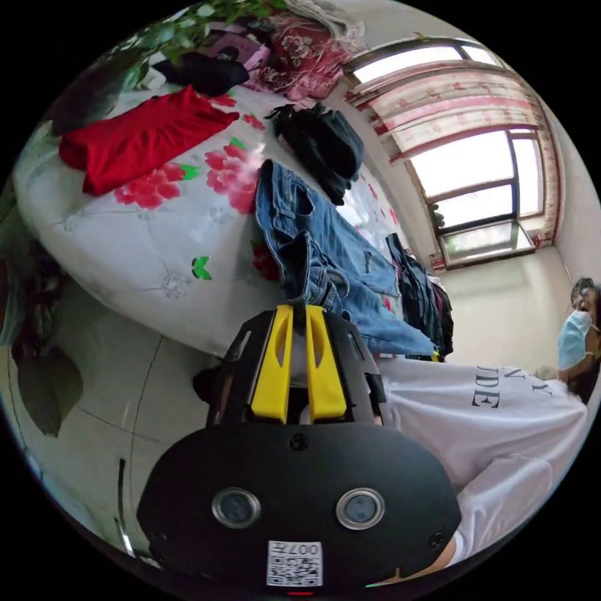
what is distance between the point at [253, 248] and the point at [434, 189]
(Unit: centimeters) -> 238cm
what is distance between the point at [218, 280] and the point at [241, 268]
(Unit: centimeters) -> 4cm
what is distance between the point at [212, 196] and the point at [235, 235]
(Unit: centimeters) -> 8cm
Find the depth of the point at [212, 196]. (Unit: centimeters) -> 23cm
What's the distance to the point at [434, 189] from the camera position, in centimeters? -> 144cm
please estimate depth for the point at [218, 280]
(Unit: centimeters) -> 22cm
